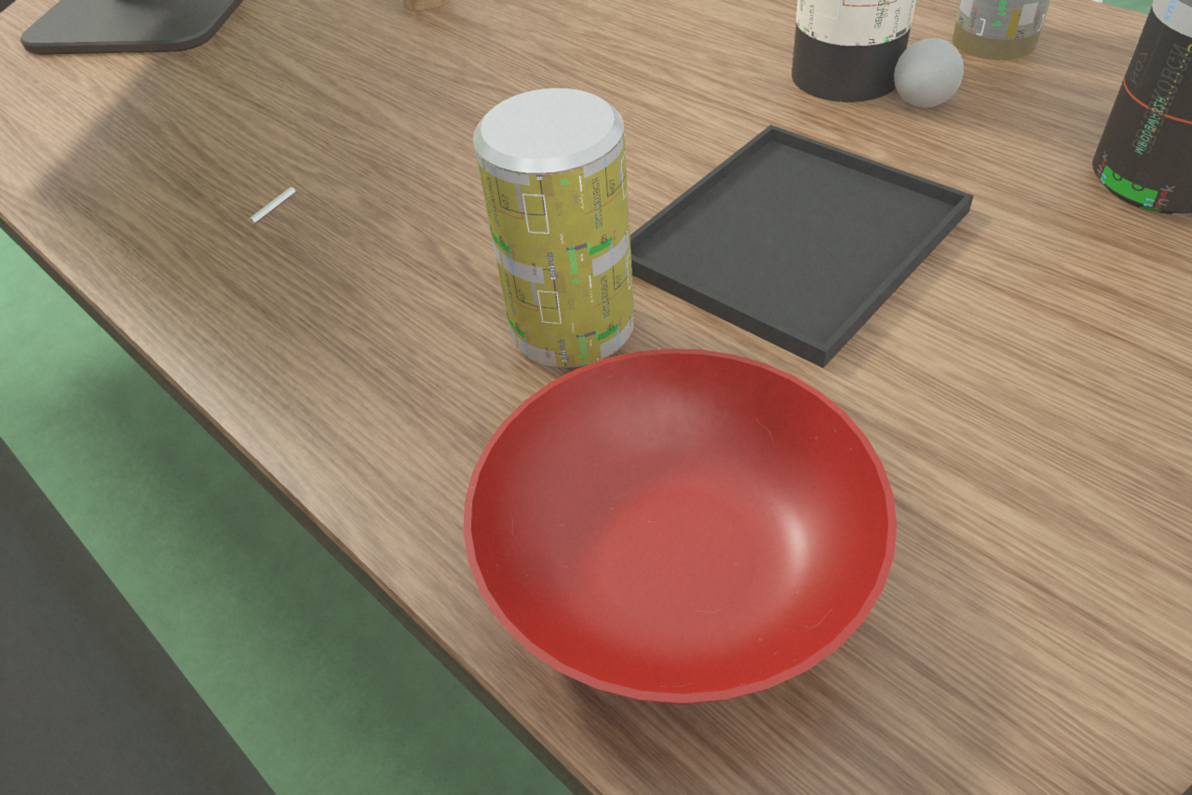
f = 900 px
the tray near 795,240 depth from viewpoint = 51.0 cm.
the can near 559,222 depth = 38.8 cm.
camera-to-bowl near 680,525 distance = 38.3 cm.
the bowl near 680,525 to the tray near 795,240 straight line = 20.7 cm.
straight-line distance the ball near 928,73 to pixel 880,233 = 13.8 cm.
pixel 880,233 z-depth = 50.9 cm.
